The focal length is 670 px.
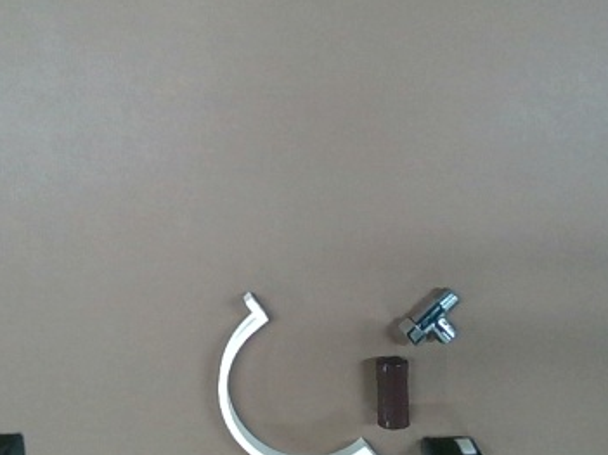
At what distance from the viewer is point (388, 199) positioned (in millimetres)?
622

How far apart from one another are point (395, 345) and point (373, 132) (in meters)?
0.199

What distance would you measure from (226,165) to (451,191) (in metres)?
0.208

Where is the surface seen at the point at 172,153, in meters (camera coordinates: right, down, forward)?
(-0.119, -0.067, 0.601)

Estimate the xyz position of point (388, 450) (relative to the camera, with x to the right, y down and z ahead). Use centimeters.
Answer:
(8.0, 21.1, 64.2)

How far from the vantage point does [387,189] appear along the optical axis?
0.621 meters

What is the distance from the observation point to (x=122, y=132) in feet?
1.954

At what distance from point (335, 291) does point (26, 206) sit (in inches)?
11.48

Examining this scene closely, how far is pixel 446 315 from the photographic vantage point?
2.043 ft

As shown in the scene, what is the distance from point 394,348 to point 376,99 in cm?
23.1

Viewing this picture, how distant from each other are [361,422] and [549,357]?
0.189 metres

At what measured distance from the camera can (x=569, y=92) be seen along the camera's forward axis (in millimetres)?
628

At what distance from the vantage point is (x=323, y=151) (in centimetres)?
61.3

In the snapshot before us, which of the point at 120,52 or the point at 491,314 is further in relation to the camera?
the point at 491,314

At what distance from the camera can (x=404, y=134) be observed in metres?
0.618

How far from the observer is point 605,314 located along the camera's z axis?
0.649 m

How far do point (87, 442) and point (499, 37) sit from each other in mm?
533

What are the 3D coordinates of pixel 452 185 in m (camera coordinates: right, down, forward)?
(0.136, -0.038, 0.626)

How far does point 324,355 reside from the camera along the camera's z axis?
62.9 centimetres

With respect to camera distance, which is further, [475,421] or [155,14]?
[475,421]

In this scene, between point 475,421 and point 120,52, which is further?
point 475,421
